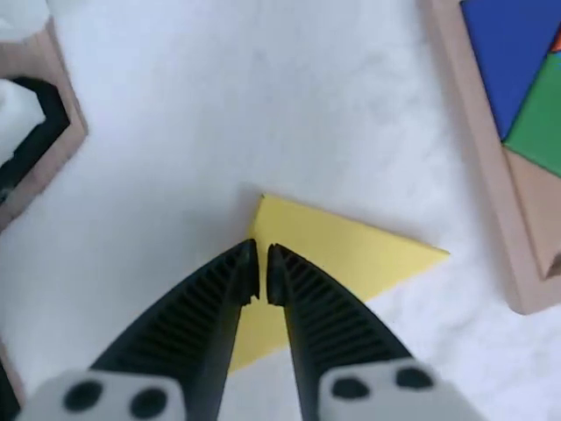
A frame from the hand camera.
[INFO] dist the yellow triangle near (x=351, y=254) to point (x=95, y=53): 0.113 meters.
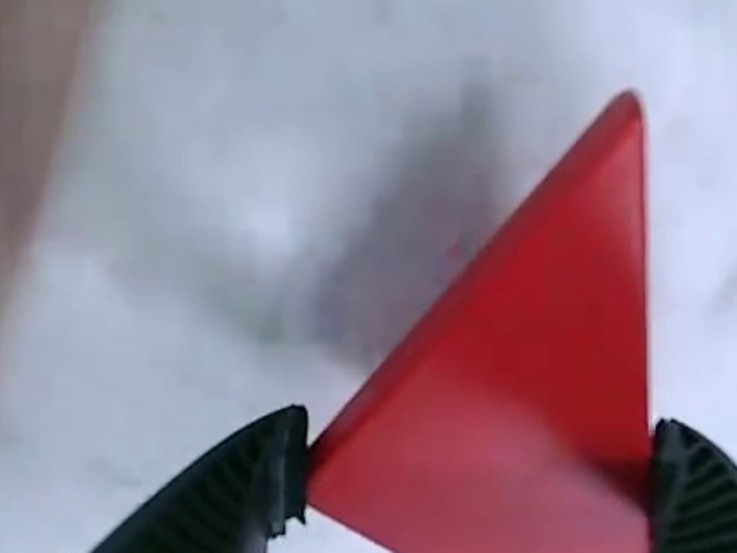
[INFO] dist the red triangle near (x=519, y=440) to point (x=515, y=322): 0.018 meters.
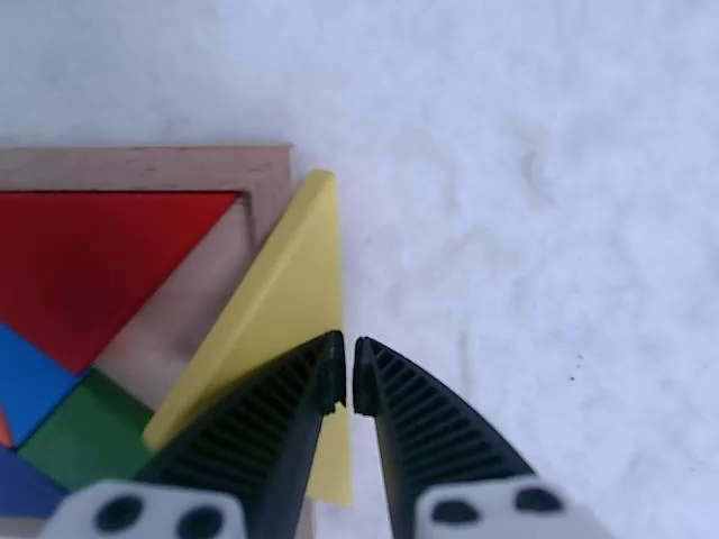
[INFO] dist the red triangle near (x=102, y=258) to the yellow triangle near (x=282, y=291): 0.046 meters.
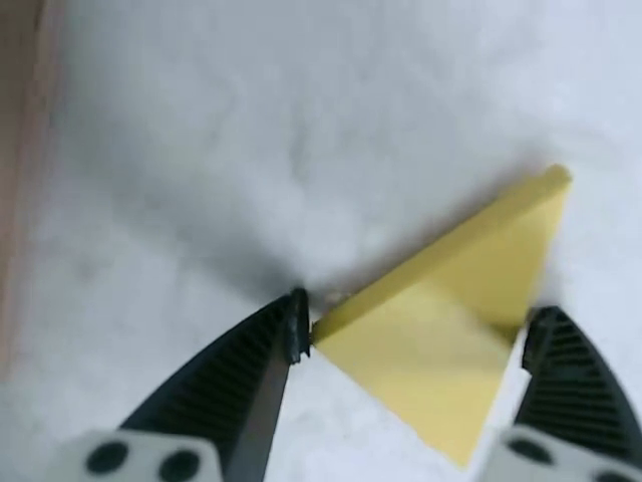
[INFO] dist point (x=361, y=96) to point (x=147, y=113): 0.046 meters.
